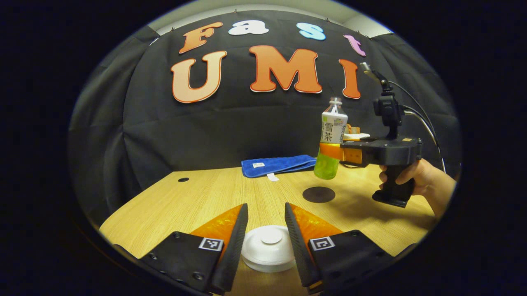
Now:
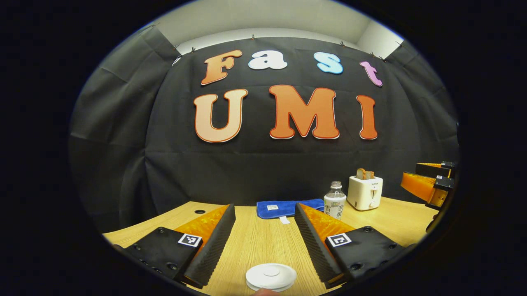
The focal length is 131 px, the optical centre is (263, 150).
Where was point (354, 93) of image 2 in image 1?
[336, 56]
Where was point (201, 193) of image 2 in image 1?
[184, 159]
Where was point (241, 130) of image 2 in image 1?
[221, 86]
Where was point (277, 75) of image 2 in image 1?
[258, 38]
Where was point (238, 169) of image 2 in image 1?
[219, 127]
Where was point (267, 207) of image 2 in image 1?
[253, 165]
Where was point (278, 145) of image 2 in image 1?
[260, 99]
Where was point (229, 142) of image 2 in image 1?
[209, 99]
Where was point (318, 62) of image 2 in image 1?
[301, 30]
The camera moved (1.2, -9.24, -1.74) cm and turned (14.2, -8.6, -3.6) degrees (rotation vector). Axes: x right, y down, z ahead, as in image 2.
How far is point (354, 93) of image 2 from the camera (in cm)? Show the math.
In image 1: (336, 56)
Lens distortion: too large to triangulate
Depth ≈ 57.9 cm
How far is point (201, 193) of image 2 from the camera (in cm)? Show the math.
In image 1: (184, 159)
Lens distortion: too large to triangulate
Depth ≈ 69.9 cm
